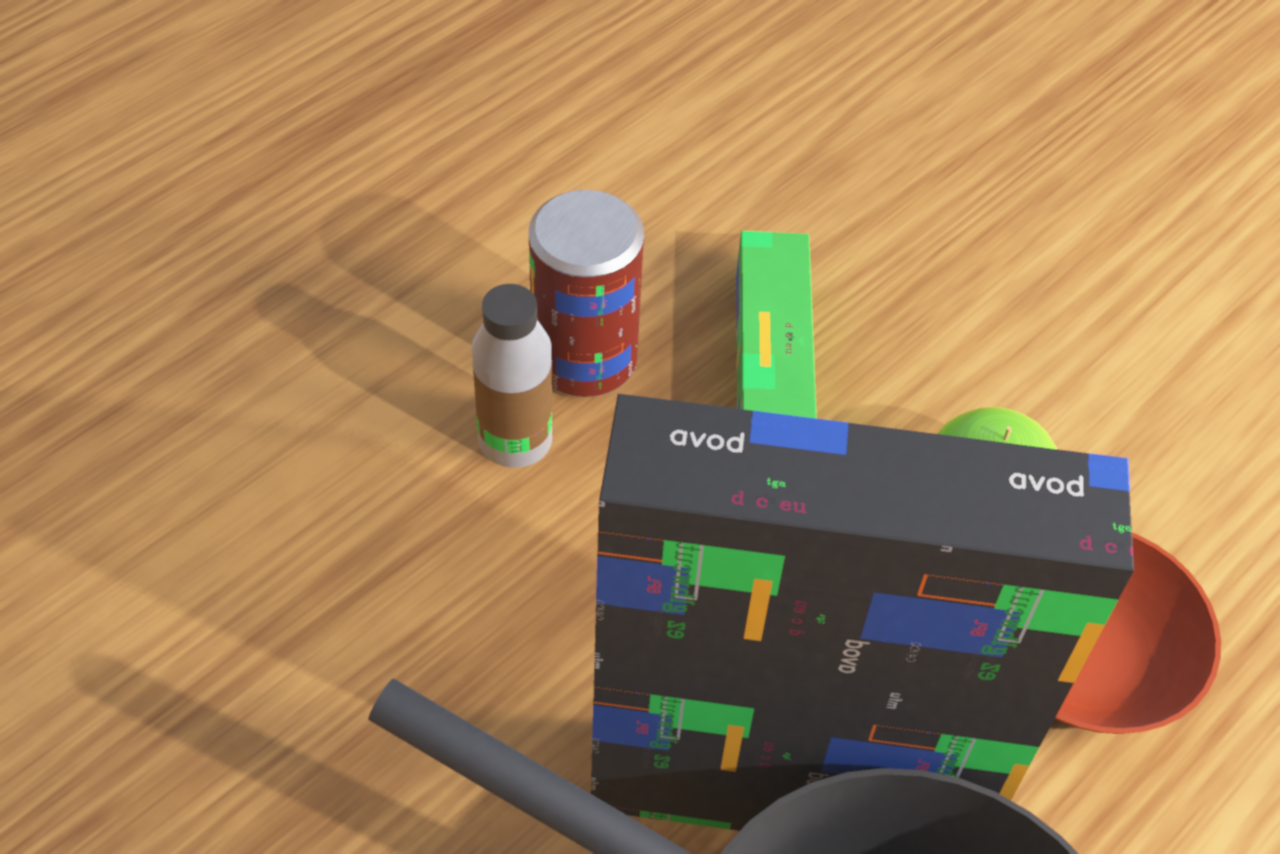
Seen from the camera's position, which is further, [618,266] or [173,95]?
[173,95]

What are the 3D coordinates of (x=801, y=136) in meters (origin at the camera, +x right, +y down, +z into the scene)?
(0.113, -0.204, 1.171)

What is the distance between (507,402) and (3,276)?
0.366 m

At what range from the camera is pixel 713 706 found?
758 mm

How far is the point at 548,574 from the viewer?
95.5 centimetres

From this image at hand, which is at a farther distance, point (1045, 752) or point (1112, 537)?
point (1045, 752)

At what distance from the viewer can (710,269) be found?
3.594ft

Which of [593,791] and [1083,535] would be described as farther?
[593,791]

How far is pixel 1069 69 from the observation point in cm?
122.1

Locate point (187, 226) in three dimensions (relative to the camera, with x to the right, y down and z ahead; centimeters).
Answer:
(-29.9, -13.2, 110.1)

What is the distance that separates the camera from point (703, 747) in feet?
2.604

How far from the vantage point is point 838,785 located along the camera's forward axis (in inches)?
30.21

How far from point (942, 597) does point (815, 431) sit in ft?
0.270

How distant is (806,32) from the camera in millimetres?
1235

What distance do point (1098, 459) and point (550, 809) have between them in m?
0.283

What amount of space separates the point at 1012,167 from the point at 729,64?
0.713 feet

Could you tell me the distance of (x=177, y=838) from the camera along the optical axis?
856mm
